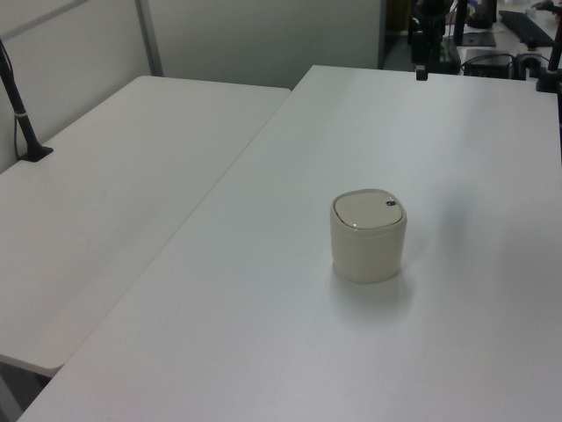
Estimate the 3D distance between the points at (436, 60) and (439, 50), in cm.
2.2
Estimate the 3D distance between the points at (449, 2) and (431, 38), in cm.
6.8
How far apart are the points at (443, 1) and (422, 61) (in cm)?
11.0
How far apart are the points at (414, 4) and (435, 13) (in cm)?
4.2
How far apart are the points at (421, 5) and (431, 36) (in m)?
0.064
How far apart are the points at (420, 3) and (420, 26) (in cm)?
4.3
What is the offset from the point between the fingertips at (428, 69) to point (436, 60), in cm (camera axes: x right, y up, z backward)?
2.5, 2.7, -2.5
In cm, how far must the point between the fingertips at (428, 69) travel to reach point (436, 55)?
4.6
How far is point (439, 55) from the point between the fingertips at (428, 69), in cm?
4.7
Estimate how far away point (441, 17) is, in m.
0.990
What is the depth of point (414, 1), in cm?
98.6
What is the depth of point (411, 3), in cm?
100.0
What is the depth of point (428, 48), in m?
1.019
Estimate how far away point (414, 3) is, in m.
0.989
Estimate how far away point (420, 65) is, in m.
1.032
